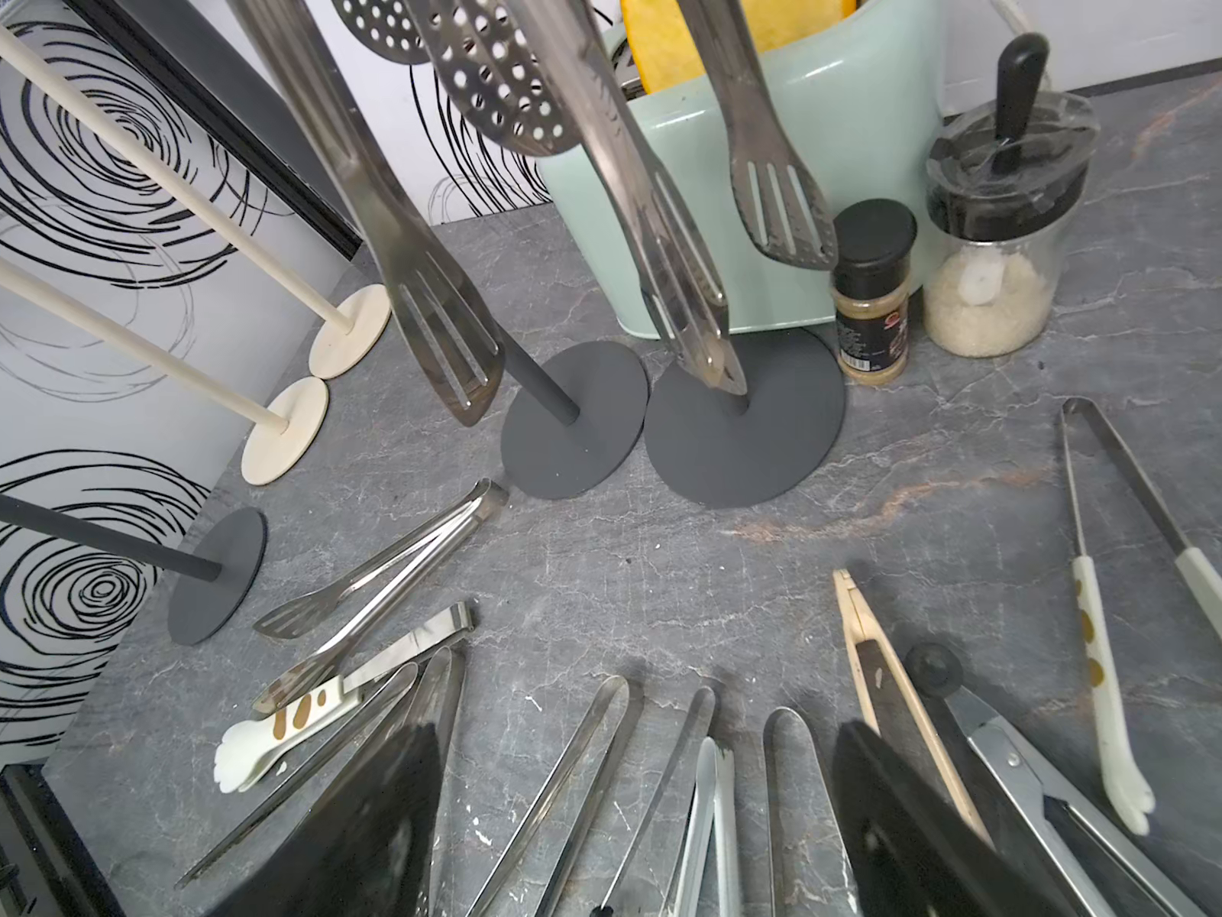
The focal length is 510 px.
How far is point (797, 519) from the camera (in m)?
0.309
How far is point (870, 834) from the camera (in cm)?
8.1
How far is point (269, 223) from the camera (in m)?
0.742
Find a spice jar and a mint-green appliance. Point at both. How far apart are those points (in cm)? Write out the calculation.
Spice jar: at (874, 224), depth ≈ 24.7 cm
Mint-green appliance: at (855, 81), depth ≈ 22.7 cm
Difference across the image ≈ 5.4 cm
Depth difference = 24.7 - 22.7 = 2.0 cm
Total distance = sqrt(difference across the image^2 + depth difference^2) = sqrt(5.4^2 + 2.0^2) = 5.8 cm
